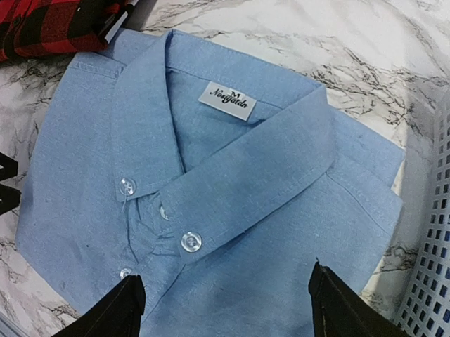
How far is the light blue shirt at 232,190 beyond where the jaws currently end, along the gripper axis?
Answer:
~5.4 centimetres.
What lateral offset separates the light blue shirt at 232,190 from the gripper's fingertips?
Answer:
Right by 0.6 centimetres.
